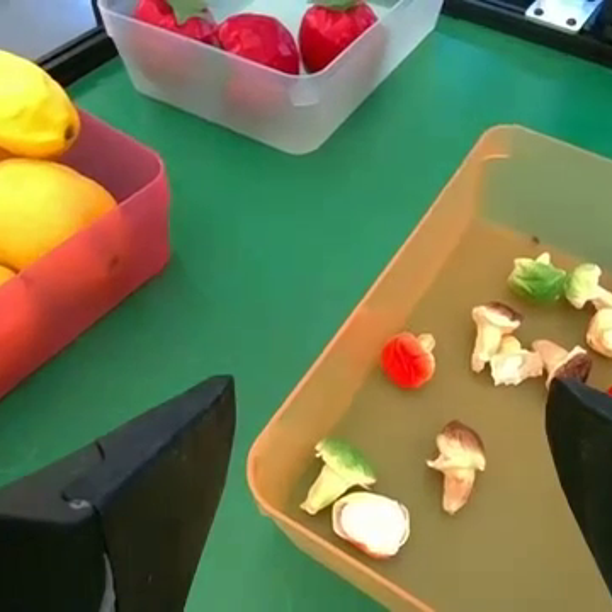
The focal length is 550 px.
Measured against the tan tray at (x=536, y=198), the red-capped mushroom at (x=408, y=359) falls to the left in the image.
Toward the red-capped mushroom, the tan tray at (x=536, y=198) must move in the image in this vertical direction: down.
